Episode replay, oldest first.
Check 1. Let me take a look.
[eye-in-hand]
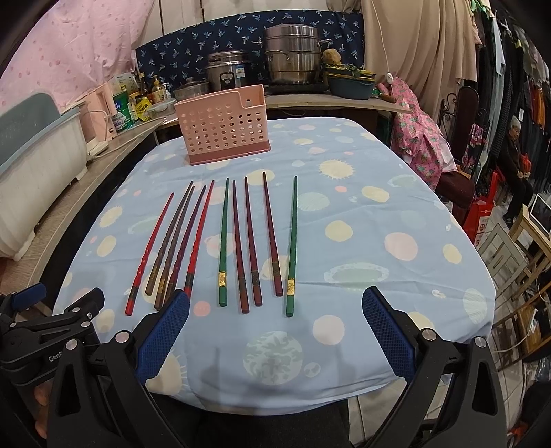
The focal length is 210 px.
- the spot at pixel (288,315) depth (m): 0.190
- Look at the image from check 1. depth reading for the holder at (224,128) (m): 0.391
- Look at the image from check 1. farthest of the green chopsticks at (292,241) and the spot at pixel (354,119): spot at pixel (354,119)
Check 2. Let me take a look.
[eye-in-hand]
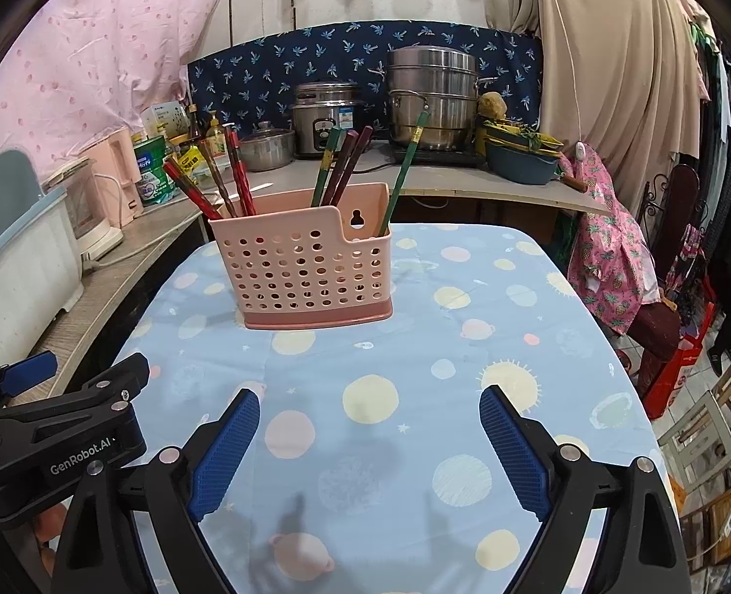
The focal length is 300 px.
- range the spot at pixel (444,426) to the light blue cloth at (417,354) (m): 0.088
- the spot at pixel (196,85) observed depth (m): 0.889
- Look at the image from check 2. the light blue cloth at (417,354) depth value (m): 0.310
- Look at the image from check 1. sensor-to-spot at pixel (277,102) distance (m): 0.724
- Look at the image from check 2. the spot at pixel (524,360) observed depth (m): 0.289
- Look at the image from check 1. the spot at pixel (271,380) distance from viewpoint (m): 0.149
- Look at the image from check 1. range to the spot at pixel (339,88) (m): 0.769
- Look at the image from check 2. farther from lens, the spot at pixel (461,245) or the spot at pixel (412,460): spot at pixel (461,245)
